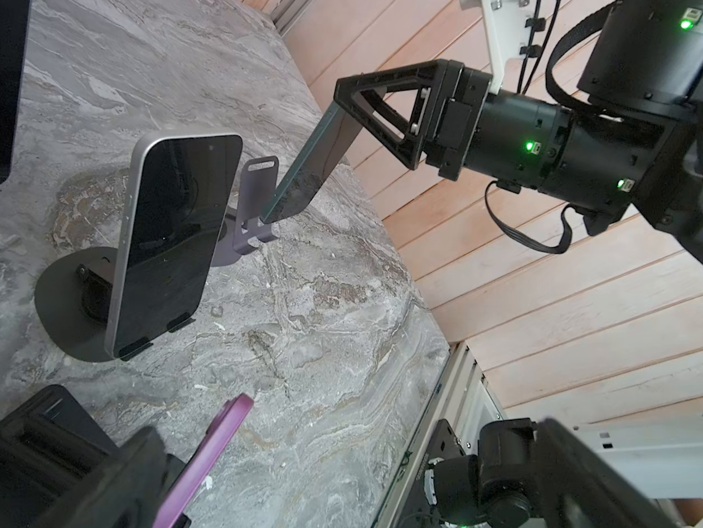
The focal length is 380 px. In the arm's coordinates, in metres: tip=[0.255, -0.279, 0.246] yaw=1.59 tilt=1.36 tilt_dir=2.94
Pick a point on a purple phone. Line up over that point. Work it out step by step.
Purple phone: pixel (217, 454)
Spot straight below the gripper: (187, 496)
Gap right in the image ≈ 0.007 m
Gap up in the image ≈ 0.014 m
Image right, in the arm's axes = (cos(yaw), sin(yaw)) = (cos(1.59), sin(1.59)) = (-0.019, 1.000)
Image up, in the arm's axes = (-sin(yaw), cos(yaw)) = (-1.000, -0.019)
Move = gap right * image right + gap up * image up = 0.007 * (-0.019, 1.000) + 0.014 * (-1.000, -0.019) = (-0.014, 0.007) m
New position = tip + move = (0.255, -0.279) + (-0.014, 0.007) = (0.241, -0.272) m
Distance to move = sqrt((-0.014)^2 + 0.007^2) = 0.016 m
Lined up before the move (within 0.02 m)? 0.016 < 0.02, so yes
